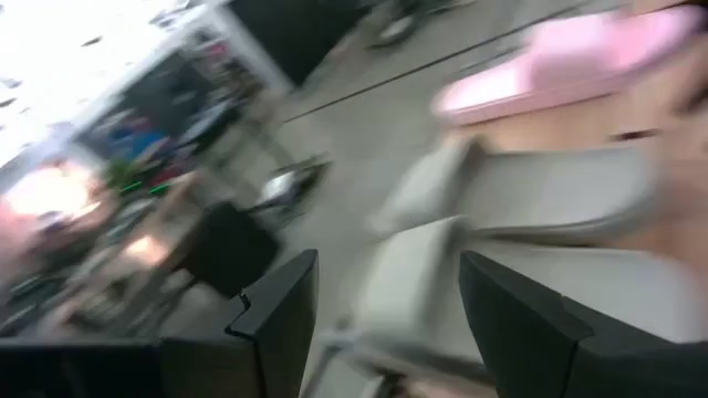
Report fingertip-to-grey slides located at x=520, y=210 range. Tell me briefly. About 8.1 inches straight-line.
